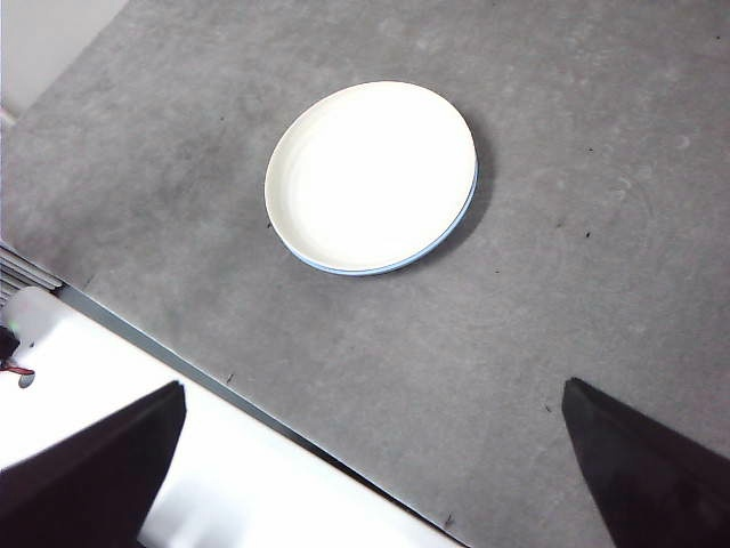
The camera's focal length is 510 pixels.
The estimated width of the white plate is 20.0 centimetres.
